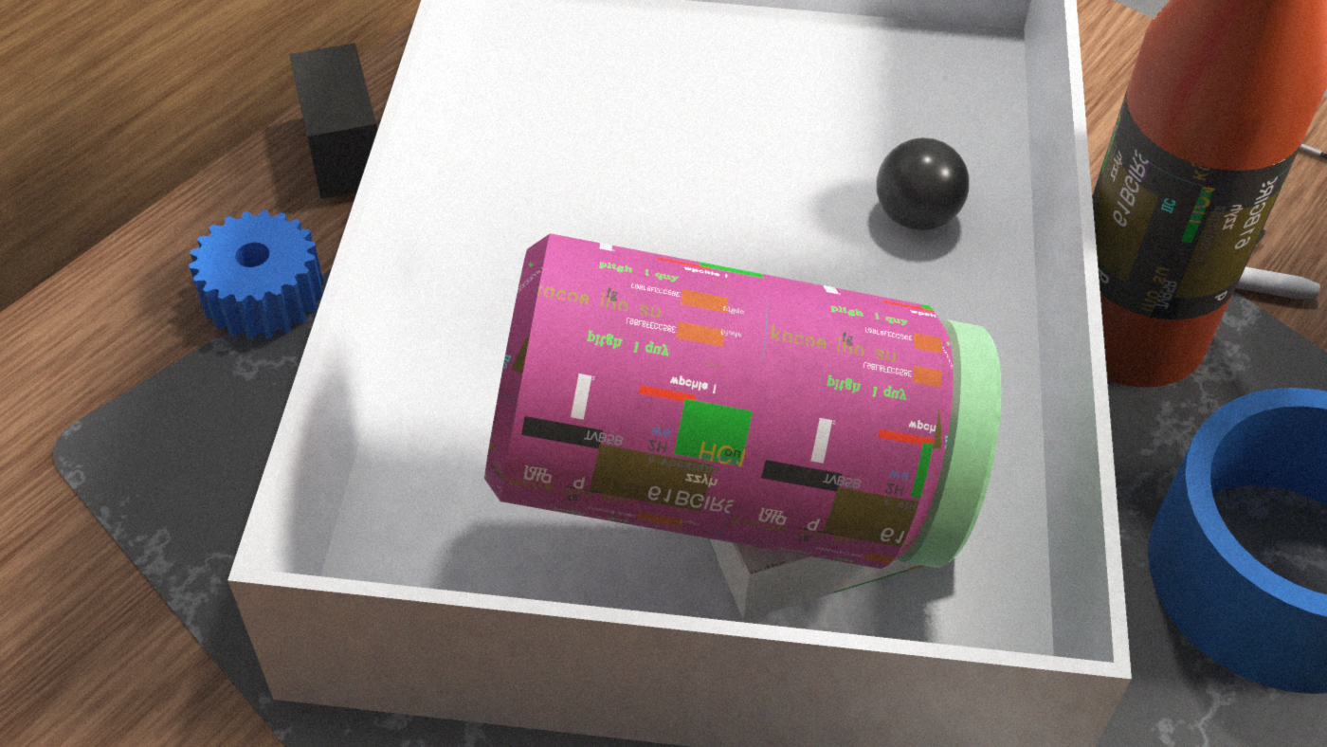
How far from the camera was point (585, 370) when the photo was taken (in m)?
0.443

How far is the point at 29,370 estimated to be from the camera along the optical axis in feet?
1.962

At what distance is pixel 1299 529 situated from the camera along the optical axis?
562 mm

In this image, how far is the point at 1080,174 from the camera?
1.858 ft

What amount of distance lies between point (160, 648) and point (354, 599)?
4.29 inches

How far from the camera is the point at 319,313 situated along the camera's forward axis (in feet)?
1.702

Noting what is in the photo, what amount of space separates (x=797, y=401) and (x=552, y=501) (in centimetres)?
8.0

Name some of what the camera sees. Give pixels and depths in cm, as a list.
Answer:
- gear (257, 274): 60.0 cm
- block (336, 116): 63.8 cm

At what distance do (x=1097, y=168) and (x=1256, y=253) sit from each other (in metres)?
0.076

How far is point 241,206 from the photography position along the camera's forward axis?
0.654 m

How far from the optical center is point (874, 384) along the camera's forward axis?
452mm

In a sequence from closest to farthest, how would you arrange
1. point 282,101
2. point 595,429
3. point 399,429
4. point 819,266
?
point 595,429 < point 399,429 < point 819,266 < point 282,101

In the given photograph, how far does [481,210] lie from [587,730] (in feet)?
0.784

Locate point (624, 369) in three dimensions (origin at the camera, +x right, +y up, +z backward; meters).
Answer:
(-0.011, 0.001, -0.444)

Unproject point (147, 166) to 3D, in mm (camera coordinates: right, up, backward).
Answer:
(-314, 126, -952)

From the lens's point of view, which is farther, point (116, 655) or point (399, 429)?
point (399, 429)

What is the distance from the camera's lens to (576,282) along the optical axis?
17.81 inches

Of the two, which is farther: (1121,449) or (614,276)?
(1121,449)
